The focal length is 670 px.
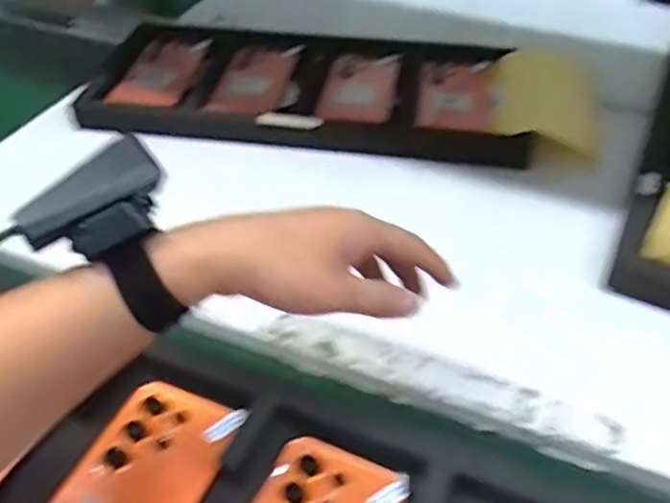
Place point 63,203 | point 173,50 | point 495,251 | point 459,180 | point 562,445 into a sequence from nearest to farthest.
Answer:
1. point 63,203
2. point 562,445
3. point 495,251
4. point 459,180
5. point 173,50

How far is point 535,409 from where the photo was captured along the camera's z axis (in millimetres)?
471

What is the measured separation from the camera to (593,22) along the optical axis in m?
1.03

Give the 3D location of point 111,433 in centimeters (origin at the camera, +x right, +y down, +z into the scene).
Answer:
(-14.1, 11.5, 42.2)

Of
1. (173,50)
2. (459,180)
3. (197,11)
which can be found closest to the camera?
(459,180)

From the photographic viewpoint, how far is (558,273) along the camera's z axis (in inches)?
22.48

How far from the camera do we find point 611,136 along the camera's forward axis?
72.0 centimetres

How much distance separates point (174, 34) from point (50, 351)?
635 mm

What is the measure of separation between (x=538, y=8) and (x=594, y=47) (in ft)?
0.85

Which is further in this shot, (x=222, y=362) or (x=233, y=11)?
(x=233, y=11)

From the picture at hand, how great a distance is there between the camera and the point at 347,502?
1.276 feet

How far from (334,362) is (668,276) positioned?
0.897 ft

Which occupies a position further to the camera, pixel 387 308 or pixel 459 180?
pixel 459 180

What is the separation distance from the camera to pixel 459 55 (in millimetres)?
826

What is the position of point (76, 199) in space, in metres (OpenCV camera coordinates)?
(-0.118, -0.024, 0.306)

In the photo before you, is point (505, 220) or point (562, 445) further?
point (505, 220)

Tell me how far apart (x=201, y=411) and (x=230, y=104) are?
39.7 cm

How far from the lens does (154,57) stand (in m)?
0.82

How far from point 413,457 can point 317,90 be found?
1.561 feet

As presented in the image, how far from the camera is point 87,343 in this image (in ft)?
1.04

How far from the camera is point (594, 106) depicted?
748 millimetres

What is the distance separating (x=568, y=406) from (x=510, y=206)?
21.7cm

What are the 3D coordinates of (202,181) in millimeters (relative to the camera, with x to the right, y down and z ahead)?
(-130, -68, 655)
